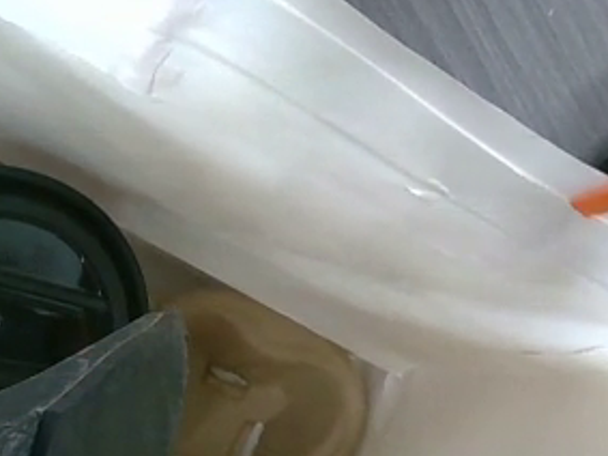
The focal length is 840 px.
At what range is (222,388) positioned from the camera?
1.142 feet

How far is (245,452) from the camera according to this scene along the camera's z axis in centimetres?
35.4

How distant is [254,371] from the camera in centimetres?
34.9

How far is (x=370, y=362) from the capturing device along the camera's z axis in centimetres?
35.6

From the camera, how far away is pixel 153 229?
0.31m

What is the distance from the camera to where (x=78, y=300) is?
0.25 metres

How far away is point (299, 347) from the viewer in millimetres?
350

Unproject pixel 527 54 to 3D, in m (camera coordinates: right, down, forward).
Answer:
(0.109, -0.084, 0.399)

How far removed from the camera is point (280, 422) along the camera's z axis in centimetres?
35.5

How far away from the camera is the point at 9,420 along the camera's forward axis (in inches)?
3.82
